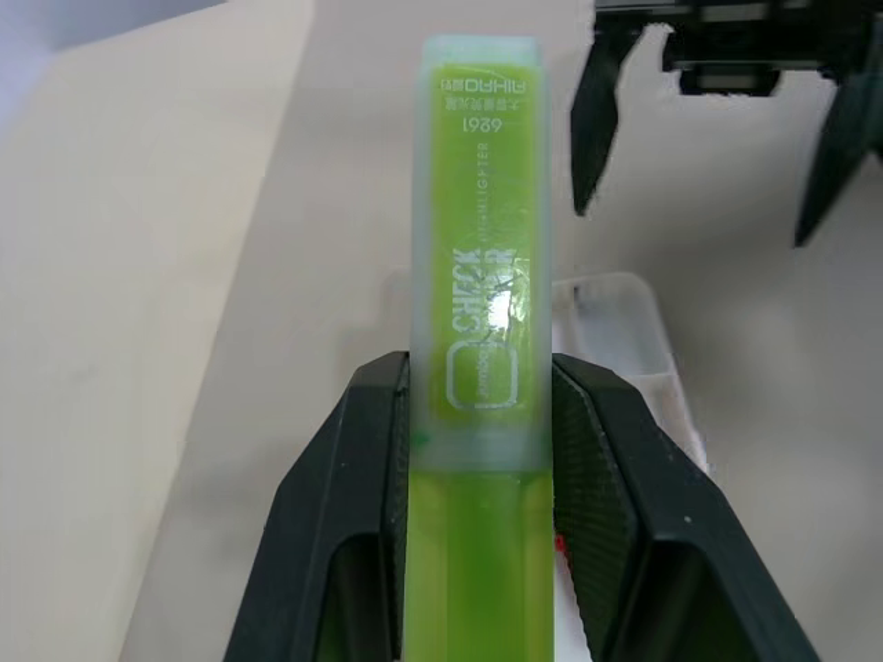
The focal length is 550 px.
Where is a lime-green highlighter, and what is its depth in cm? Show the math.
Position in the image: (479, 564)
Edge pixels: (411, 348), (549, 348)
Span in the image = 549 - 411 = 138 px
Real span ≈ 2.4 cm
Distance from the camera = focal length × real span / span in the image = 550 × 2.4 / 138 = 9.6 cm
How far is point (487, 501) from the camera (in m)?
0.091
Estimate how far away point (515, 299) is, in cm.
9.5
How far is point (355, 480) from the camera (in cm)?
6.5
